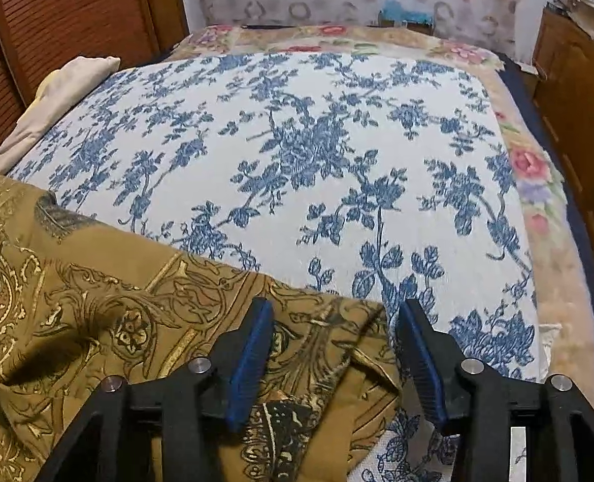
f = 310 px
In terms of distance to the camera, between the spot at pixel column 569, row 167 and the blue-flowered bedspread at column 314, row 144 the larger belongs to the spot at pixel column 569, row 167.
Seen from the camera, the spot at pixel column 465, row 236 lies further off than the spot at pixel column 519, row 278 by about 0.8 inches.
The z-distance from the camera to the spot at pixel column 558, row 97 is 42.4 inches.
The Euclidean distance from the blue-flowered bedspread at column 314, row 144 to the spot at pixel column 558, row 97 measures 67.4 inches.
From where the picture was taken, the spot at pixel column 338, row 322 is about 4.8 inches away.
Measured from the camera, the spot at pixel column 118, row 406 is 2.5 inches away.
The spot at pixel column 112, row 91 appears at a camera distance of 13.4 inches.
